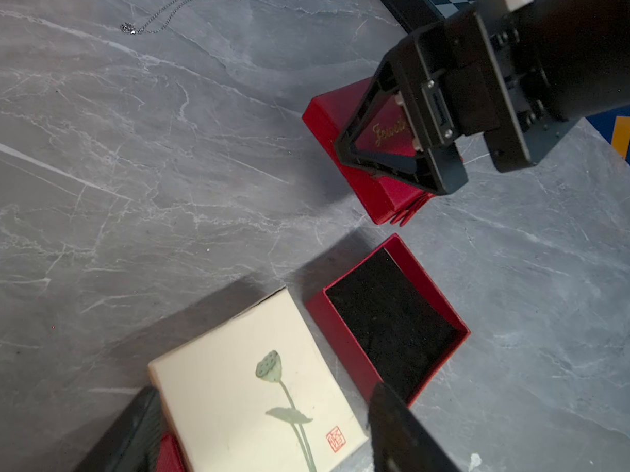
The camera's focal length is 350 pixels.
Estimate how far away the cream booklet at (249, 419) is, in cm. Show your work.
Real size ~ 8.4 cm
Endpoints: (184, 454), (332, 376)
Size in the image = sqrt((332 - 184)**2 + (454 - 376)**2) = 167 px
Distance = focal length * real size / size in the image = 350 * 8.4 / 167 = 17.6 cm
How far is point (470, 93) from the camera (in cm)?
14.4
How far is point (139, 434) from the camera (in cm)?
7.4
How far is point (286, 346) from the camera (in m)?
0.20
